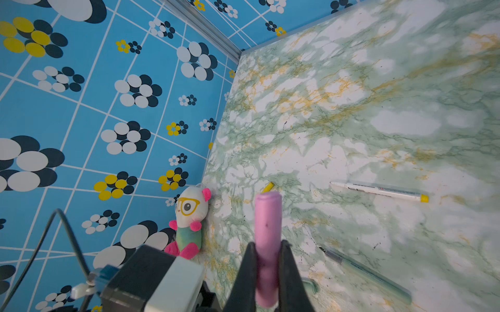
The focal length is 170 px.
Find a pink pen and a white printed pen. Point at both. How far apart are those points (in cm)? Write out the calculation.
Pink pen: at (268, 200), depth ≈ 7.9 cm
White printed pen: at (414, 196), depth ≈ 23.0 cm
Gap across the image ≈ 20.2 cm
Depth gap = 23.0 - 7.9 = 15.1 cm
Total distance = sqrt(gap across the image^2 + depth gap^2) = sqrt(20.2^2 + 15.1^2) = 25.2 cm
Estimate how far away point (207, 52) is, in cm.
64.9
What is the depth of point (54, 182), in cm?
43.4
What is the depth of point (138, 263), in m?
0.10
